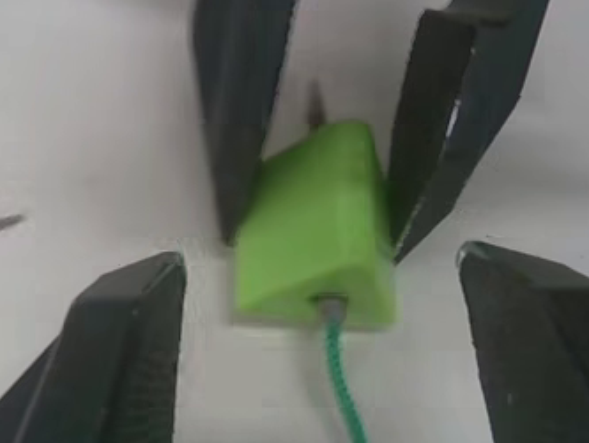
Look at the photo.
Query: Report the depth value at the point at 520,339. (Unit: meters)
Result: About 0.080 m.
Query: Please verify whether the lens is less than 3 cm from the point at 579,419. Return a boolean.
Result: False
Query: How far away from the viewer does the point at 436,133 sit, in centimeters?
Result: About 12.1 cm.
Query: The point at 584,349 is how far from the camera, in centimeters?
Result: About 6.9 cm.
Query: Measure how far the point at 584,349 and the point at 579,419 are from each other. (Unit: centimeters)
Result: About 0.7 cm.
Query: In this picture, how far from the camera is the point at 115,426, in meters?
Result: About 0.062 m.
